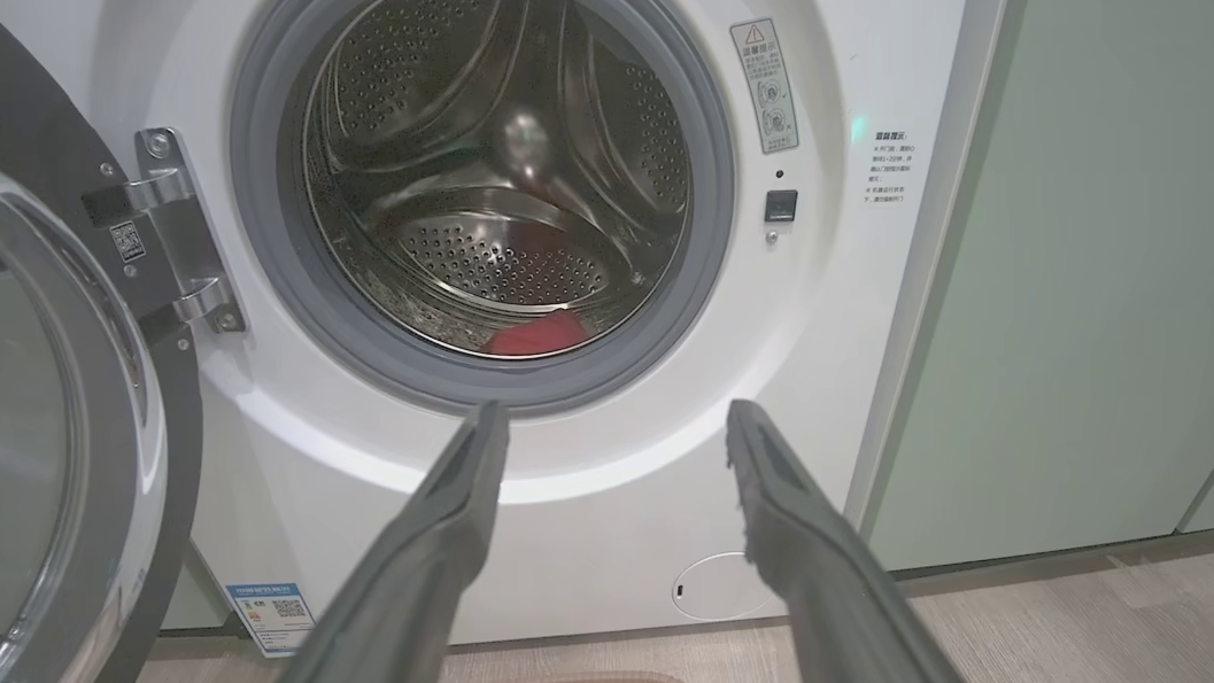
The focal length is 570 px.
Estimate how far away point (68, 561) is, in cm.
26.3
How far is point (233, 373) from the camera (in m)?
0.42
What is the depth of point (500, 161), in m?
0.72
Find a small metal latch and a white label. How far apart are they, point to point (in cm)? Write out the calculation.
Small metal latch: pixel (160, 196), depth ≈ 33.9 cm
White label: pixel (757, 41), depth ≈ 34.4 cm
Gap across the image ≈ 37.9 cm
Depth gap = 34.4 − 33.9 = 0.5 cm
Straight-line distance = √(gap across the image² + depth gap²) = √(37.9² + 0.5²) = 37.9 cm
